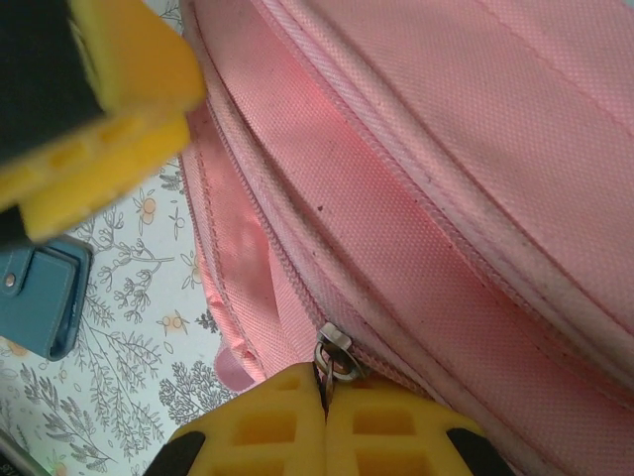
Q: what depth is pixel (340, 122) at
Give it in cm.
A: 8.8cm
Q: Compute the norm of the vector from pixel (579, 104) to pixel (340, 122). Give it in cm.
A: 4.9cm
Q: How much distance separates the camera from pixel (497, 53), in cm?
A: 8.2cm
Q: Quick check: how far is pixel (339, 369) from pixel (125, 109), in cm?
A: 6.7cm
Q: Has pixel (579, 104) got more than 5cm of space between it and the camera?
A: yep
